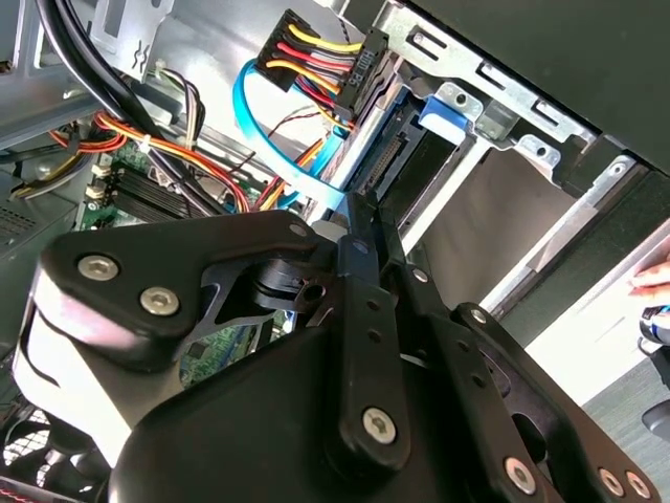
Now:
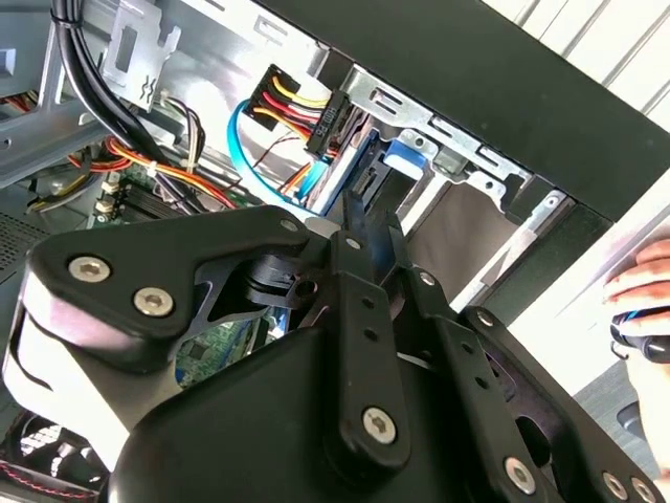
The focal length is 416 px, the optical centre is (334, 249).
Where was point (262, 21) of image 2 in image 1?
out of view
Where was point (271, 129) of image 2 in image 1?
[286, 89]
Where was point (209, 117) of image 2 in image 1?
[209, 93]
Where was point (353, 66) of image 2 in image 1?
[387, 1]
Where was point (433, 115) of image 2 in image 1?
[483, 61]
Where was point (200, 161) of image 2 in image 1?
[199, 142]
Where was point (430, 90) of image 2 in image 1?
[484, 27]
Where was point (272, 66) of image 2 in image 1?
[288, 12]
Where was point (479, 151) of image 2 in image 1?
[536, 107]
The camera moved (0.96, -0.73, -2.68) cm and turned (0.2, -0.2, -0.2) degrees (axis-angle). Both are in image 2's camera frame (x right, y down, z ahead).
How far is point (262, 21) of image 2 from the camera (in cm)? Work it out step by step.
In image 1: out of view, so can't triangulate
Depth by eye ≈ 13.9 cm
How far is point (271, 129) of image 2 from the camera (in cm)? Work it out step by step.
In image 1: (286, 89)
Lens distortion: small
With the camera's turn undone = (286, 89) rotated by (-0.2, 0.2, 0.2) degrees = (288, 91)
Disparity in y = 91 - 129 = -38 px
Pixels from centre = 91 - 249 = -158 px
Depth = (focal length * move down - pixels from centre * move ahead) / disparity = (416 * (-0.73) - (-158) * (-2.68)) / (-38) = (-303.68 - 423.44) / (-38) = -727.12 / (-38) = 19.1 cm
